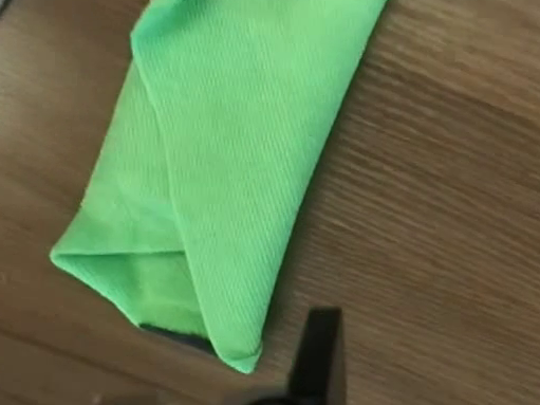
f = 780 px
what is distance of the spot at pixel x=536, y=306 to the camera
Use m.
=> 0.336 m
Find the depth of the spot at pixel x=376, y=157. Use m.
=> 0.352 m
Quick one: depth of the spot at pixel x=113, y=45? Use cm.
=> 39.1 cm
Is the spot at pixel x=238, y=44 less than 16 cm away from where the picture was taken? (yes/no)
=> no
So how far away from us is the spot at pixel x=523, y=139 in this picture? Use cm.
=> 32.7 cm
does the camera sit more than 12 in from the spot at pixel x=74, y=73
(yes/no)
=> yes
